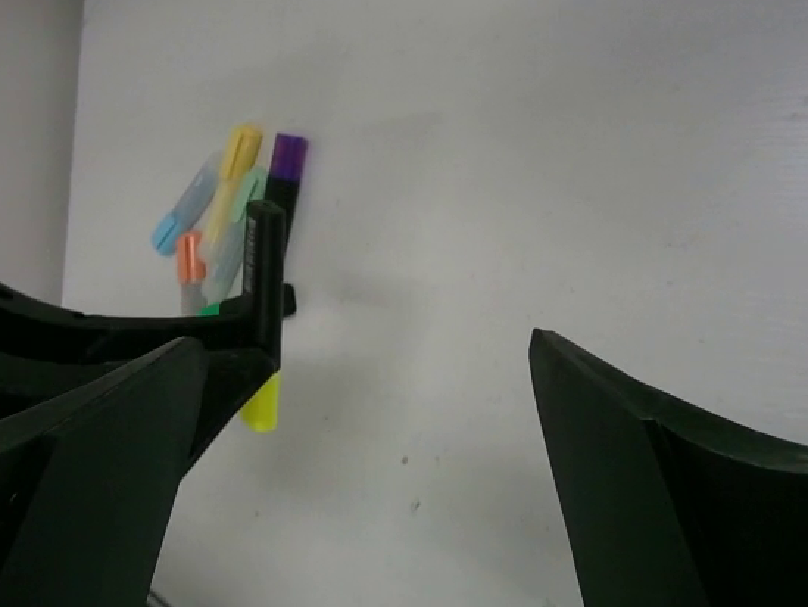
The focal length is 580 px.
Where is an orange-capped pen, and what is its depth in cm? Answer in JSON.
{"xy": [193, 270], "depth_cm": 48.8}
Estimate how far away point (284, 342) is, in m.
0.426
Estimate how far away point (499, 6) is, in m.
0.320
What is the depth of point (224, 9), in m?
0.491
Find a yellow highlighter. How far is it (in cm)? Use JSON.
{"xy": [242, 149], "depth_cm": 44.6}
